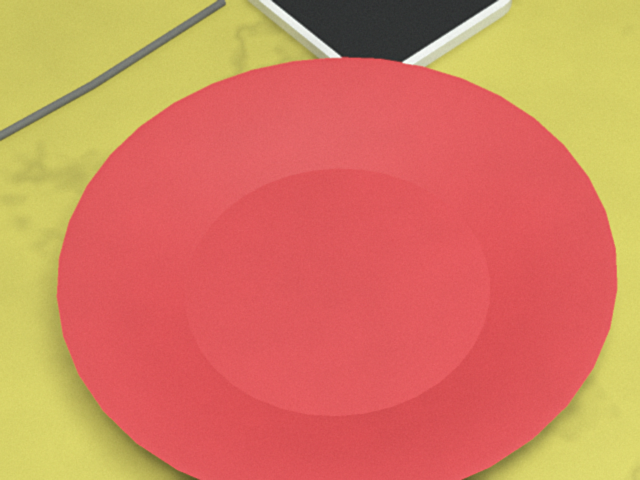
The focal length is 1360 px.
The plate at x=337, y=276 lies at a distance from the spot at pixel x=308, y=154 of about 0.050 m.
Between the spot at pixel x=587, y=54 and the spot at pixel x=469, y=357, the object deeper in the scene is the spot at pixel x=587, y=54.
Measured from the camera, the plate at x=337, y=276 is 0.422 m away.
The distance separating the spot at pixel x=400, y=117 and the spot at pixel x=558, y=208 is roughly 0.064 m.
